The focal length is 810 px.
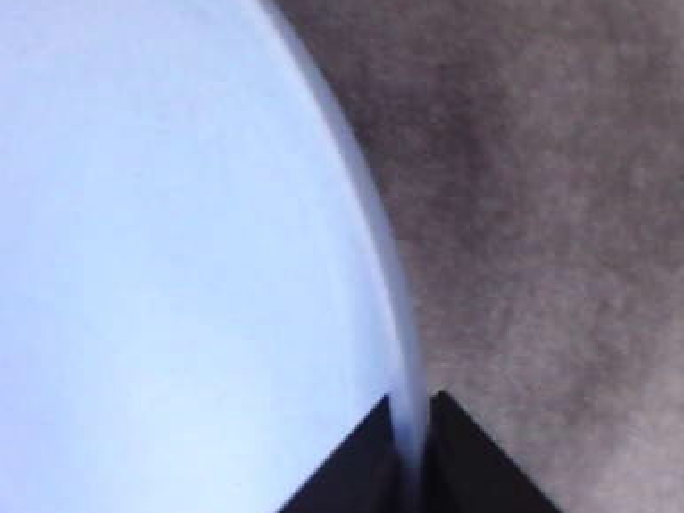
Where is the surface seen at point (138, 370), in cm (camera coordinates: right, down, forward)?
(-4.3, 2.4, 17.9)

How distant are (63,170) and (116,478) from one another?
0.07m

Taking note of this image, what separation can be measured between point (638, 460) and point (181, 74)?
123 mm

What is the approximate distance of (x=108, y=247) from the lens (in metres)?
0.18

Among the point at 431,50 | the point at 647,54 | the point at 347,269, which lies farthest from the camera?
the point at 431,50

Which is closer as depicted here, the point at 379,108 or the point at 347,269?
the point at 347,269

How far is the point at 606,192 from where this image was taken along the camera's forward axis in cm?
17.2

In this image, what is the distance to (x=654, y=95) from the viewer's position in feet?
0.55

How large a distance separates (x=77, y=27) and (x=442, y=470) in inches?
4.41

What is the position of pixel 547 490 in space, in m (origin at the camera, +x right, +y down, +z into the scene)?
(0.047, 0.053, 0.182)

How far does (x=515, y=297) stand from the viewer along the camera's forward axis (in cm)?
18.4

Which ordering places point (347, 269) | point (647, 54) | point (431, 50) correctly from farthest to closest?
point (431, 50) > point (647, 54) > point (347, 269)

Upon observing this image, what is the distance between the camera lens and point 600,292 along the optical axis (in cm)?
17.4

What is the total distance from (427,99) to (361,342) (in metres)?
0.08

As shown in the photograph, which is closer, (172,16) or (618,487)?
(172,16)

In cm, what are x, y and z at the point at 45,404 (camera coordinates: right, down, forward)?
(-7.1, 3.6, 20.5)

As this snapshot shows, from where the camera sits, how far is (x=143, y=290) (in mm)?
172

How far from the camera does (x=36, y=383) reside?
206 mm

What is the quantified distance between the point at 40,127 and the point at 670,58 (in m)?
0.14

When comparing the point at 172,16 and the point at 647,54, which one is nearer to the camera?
the point at 172,16

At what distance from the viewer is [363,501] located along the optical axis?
8.9 cm

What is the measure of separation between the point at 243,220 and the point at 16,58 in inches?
2.68

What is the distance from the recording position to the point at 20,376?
20.9cm
